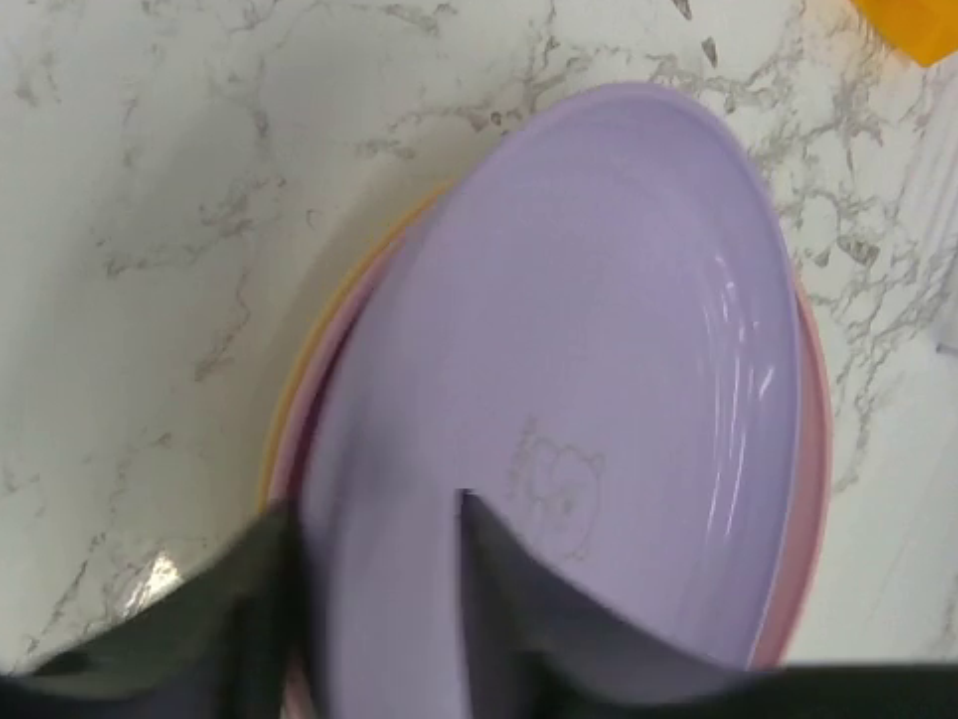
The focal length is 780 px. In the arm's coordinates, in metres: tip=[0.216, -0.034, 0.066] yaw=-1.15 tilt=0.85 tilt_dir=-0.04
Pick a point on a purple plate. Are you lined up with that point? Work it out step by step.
Purple plate: at (575, 346)
Where the gripper would land if lowered straight down: (355, 506)
Offset right in the image ≈ 0.080 m
Offset up in the image ≈ 0.029 m
Image right, in the arm's axes = (cos(yaw), sin(yaw)) = (cos(-1.15), sin(-1.15)) = (0.408, -0.913)
Image up, in the arm's axes = (-sin(yaw), cos(yaw)) = (0.913, 0.408)
Move = offset right × image right + offset up × image up = 0.080 × (0.408, -0.913) + 0.029 × (0.913, 0.408) = (0.059, -0.061) m
Goal = tip + move = (0.216, -0.034) + (0.059, -0.061) = (0.275, -0.095) m
Distance to move = √(0.059² + (-0.061)²) = 0.085 m
Lined up (within 0.02 m)? 0.085 ≥ 0.02, so no
